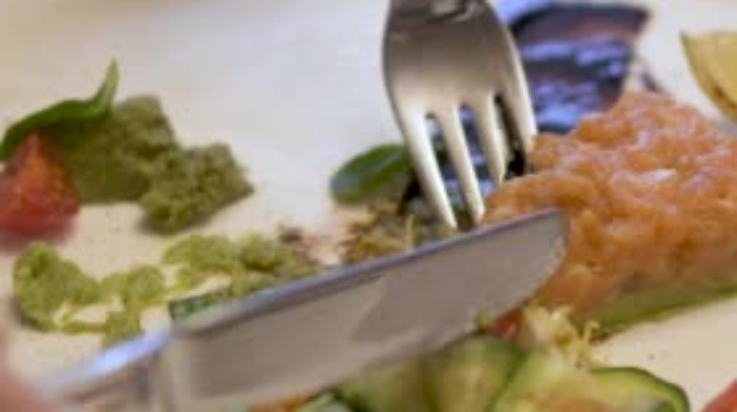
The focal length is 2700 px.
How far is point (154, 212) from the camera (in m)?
0.606
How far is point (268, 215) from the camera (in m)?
0.618
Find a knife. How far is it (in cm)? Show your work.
Pixel: (318, 326)
Edge pixels: (48, 394), (561, 252)
Apparent size = sqrt((561 - 48)^2 + (394 - 252)^2) = 532 px
Actual size ≈ 10.1 cm
Distance = focal length * actual size / apparent size = 2700 * 10.1 / 532 = 51.3 cm
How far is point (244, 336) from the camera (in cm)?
49.3
